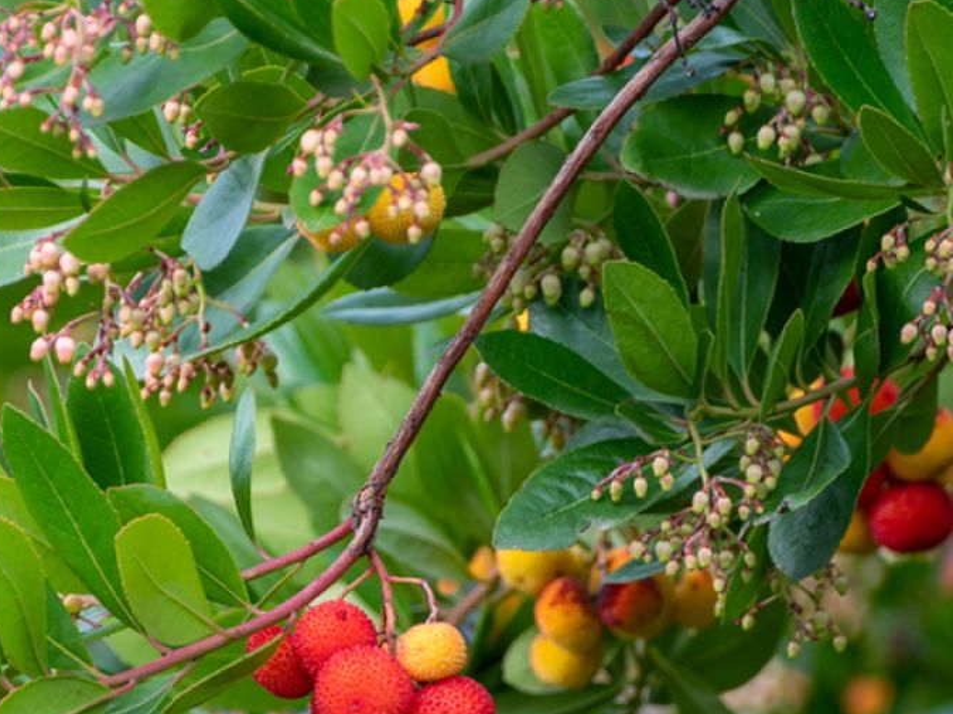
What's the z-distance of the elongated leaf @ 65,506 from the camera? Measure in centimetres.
62 cm or so.
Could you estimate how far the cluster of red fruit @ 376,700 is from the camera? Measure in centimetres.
About 59 cm.
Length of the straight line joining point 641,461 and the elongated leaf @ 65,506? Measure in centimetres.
Around 13 cm, point to point.
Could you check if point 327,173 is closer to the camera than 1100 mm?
yes
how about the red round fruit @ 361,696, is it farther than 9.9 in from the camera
yes
